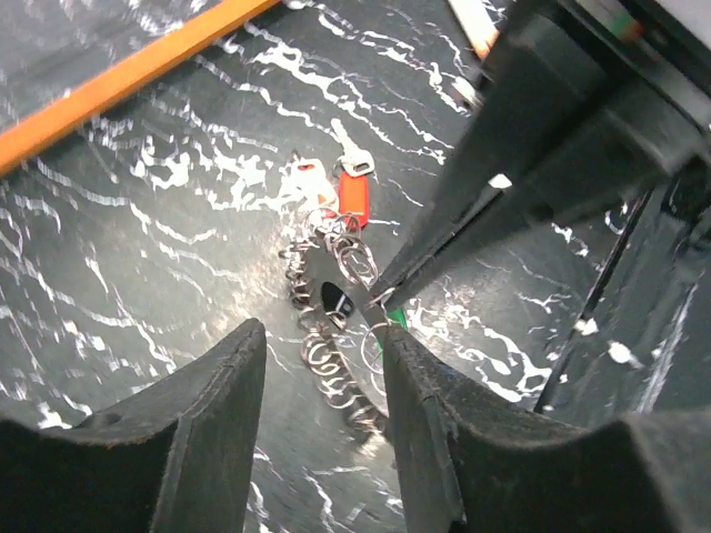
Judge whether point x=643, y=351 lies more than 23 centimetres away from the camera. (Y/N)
Y
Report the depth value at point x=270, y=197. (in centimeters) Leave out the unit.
36.3
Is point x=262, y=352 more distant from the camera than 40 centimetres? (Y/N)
N
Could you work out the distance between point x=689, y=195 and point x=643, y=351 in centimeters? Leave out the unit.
14.0
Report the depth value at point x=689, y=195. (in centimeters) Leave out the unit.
41.4
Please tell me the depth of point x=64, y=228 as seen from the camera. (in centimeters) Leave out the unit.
33.3
